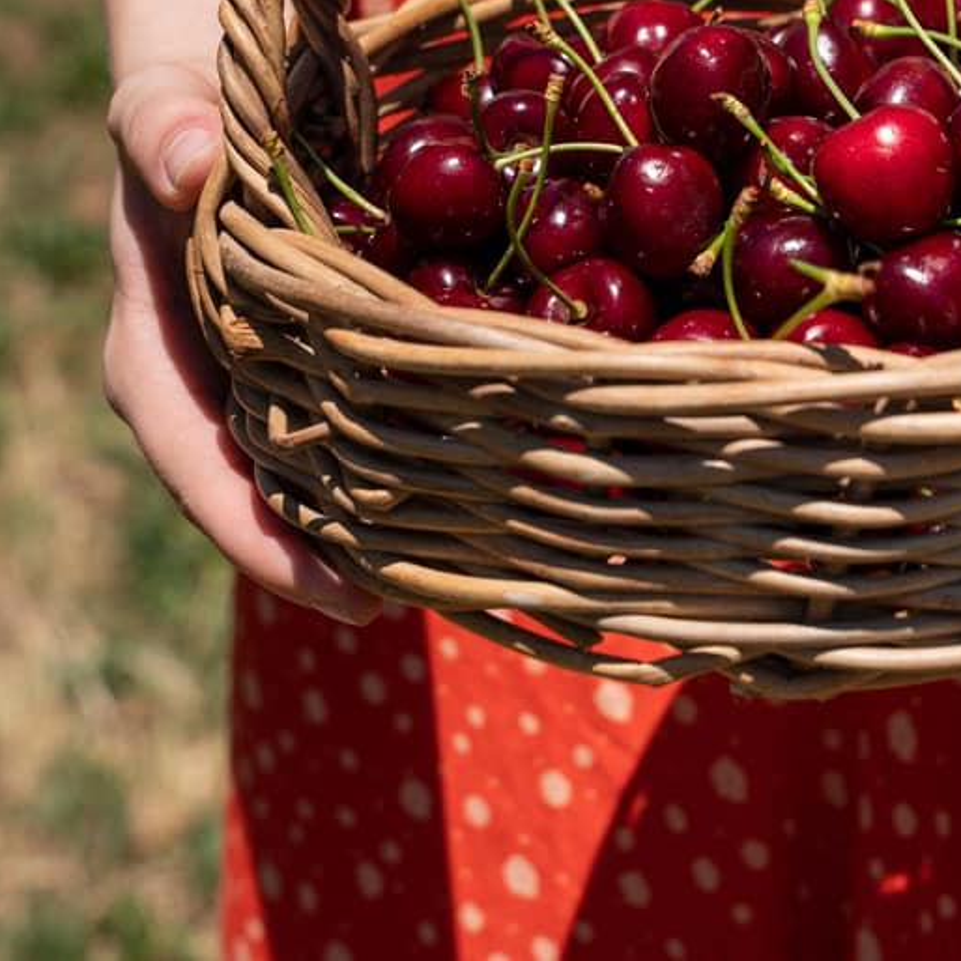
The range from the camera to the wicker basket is 65.3 cm.
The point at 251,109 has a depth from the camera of 70.8 cm.
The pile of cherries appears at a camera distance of 72.2 cm.
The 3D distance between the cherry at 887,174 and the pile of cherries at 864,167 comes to 0.5 cm.
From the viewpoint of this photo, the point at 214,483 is 74.8 cm away.
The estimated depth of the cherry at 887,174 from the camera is 72.1 cm.
